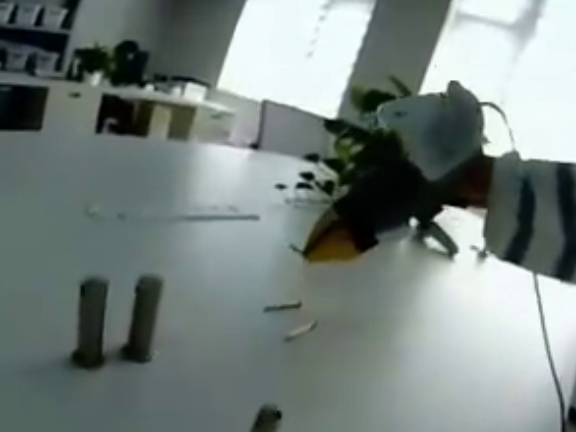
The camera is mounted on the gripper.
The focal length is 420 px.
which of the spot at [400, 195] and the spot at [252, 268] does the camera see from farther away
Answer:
spot at [252, 268]
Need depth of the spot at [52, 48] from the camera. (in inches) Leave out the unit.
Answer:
158.3
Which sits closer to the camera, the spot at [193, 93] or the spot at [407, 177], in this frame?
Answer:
spot at [407, 177]
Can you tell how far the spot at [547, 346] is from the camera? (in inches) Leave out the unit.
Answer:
23.7
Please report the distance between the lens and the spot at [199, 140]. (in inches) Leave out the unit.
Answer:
129.7
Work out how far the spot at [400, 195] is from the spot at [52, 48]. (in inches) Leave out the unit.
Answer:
198.0
